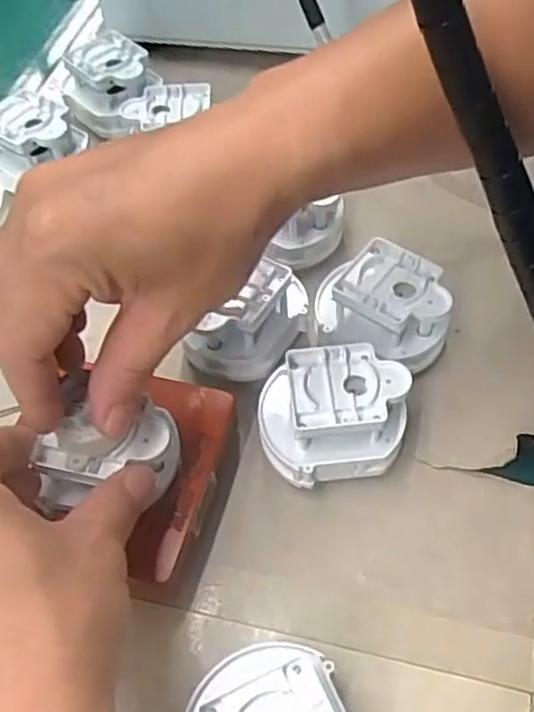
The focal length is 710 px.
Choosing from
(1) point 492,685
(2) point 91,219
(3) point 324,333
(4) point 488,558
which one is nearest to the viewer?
(2) point 91,219

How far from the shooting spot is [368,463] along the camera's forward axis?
33.4 cm

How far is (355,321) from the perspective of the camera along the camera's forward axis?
0.371m

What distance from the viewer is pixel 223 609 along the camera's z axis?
1.042 ft

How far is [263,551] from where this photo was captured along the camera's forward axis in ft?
1.096

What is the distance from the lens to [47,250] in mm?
232

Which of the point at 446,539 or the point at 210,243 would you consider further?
the point at 446,539

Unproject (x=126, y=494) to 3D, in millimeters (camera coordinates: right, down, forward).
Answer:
(-56, 55, 284)

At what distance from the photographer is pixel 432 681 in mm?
295

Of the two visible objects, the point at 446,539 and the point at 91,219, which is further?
the point at 446,539

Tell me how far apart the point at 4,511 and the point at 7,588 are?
0.108 feet

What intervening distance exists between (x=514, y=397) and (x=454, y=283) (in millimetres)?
83

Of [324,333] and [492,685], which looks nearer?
[492,685]

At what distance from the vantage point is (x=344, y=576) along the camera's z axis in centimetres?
32.5

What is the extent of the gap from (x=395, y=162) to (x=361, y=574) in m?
0.182

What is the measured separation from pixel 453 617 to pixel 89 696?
177 mm

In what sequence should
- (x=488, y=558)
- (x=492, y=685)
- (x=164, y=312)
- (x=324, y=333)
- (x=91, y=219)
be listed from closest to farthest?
(x=91, y=219) → (x=164, y=312) → (x=492, y=685) → (x=488, y=558) → (x=324, y=333)

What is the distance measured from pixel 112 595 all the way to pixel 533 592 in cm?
19.4

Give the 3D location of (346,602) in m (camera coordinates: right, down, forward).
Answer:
(0.036, 0.112, 0.318)

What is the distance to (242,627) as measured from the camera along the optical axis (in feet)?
1.026

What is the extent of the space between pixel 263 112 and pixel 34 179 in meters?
0.081

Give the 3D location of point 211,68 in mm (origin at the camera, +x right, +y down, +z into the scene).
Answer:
(-42, -217, 554)

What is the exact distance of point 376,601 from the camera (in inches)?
12.50
